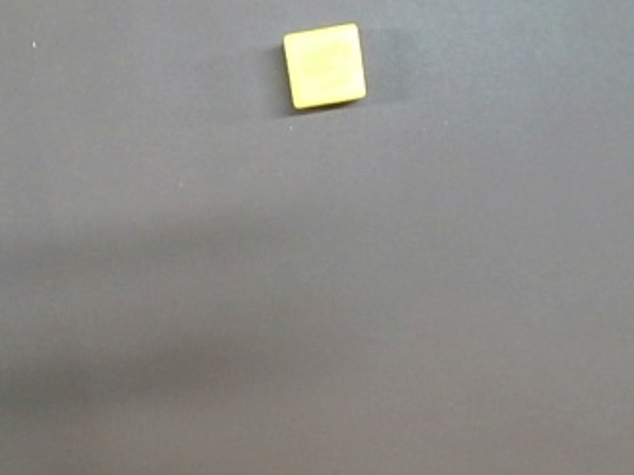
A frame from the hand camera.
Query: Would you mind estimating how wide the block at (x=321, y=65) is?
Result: 5.6 centimeters wide.
